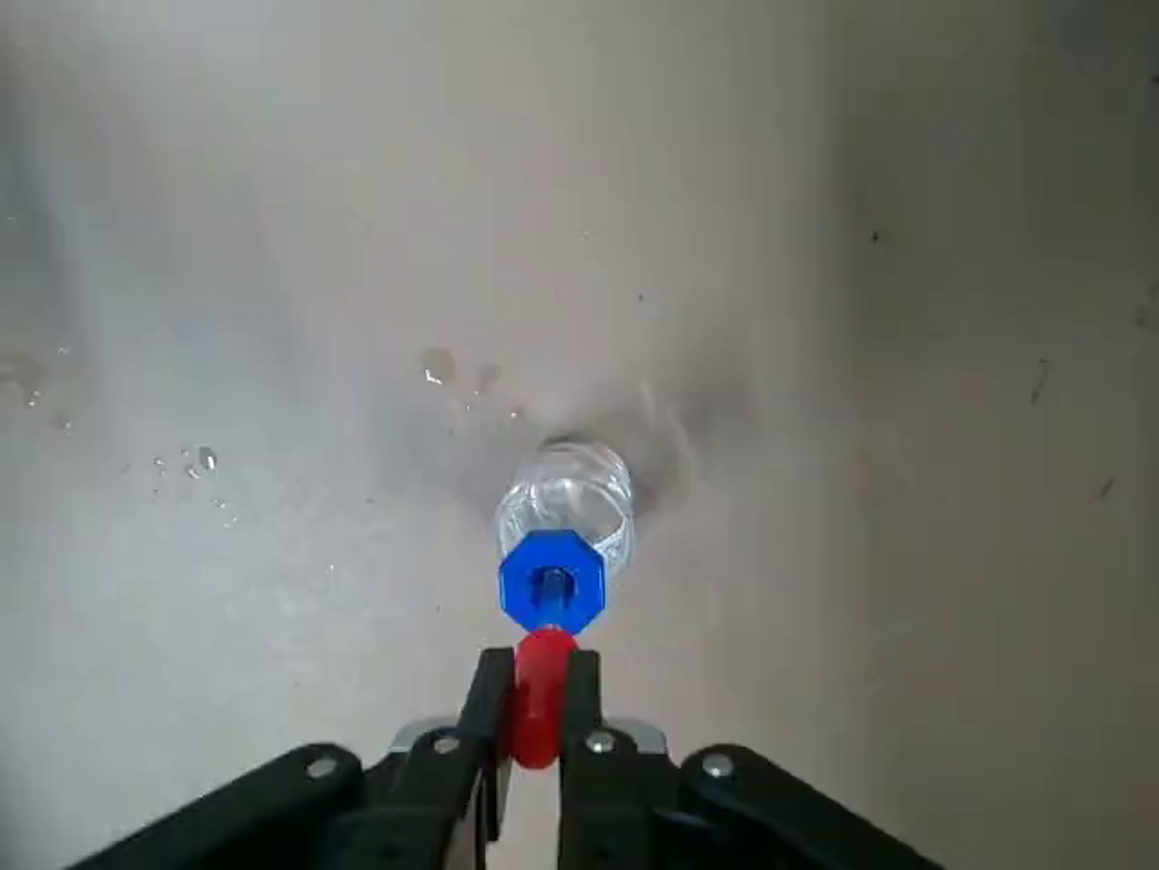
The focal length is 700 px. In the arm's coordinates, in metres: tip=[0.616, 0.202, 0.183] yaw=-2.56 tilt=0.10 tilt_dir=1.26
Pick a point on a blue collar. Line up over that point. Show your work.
Blue collar: pixel (551, 582)
Spot straight below the gripper: (549, 660)
Error right in the picture ≈ -0.007 m
Error up in the picture ≈ -0.006 m (as if seen from straight overhead; perspective puts the point's pixel above the landing spot)
Picture right, in the arm's axes = (cos(yaw), sin(yaw)) = (cos(-2.56), sin(-2.56)) = (-0.836, -0.549)
Picture up, in the arm's axes = (-sin(yaw), cos(yaw)) = (0.549, -0.836)
Move = error right × picture right + error up × picture up = -0.007 × (-0.836, -0.549) + (-0.006) × (0.549, -0.836) = (0.003, 0.009) m
Target = tip + move = (0.616, 0.202) + (0.003, 0.009) = (0.619, 0.211) m
Distance to move = √(0.003² + 0.009²) = 0.009 m
Already lined up (within 0.02 m)? 0.009 < 0.02, so yes
